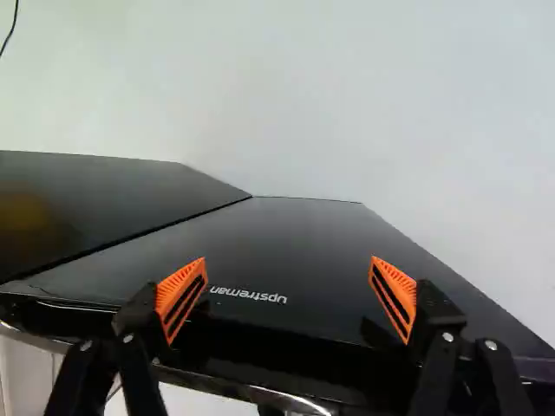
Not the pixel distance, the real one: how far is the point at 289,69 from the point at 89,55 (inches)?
My estimate is 38.2in.
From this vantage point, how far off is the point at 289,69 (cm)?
Approximately 81.3cm.
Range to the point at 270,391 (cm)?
Maybe 13.9cm.
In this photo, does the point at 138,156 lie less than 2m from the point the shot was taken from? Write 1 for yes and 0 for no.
1
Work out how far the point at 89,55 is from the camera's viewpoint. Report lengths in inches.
About 36.8in from the camera.
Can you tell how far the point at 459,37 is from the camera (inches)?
Close to 27.6in.
